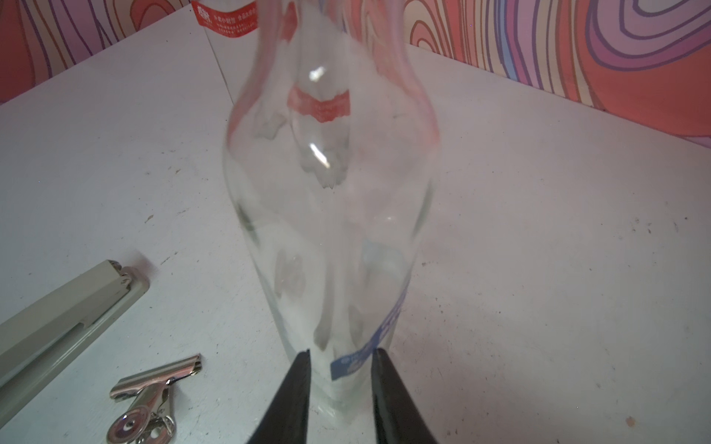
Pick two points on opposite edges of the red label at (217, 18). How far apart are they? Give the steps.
True span: about 5.8 cm
Endpoints: (196, 18), (257, 20)
Span in pixels = sqrt((257 - 196)^2 + (20 - 18)^2) = 61 px
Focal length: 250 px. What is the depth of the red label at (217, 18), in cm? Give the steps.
Depth = focal length * true span / span in pixels = 250 * 5.8 / 61 = 23.8 cm
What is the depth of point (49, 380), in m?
0.202
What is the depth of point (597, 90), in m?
0.392
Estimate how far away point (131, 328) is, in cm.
22.4
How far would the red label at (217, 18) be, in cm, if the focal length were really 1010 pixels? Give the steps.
Depth = focal length * true span / span in pixels = 1010 * 5.8 / 61 = 96.0 cm
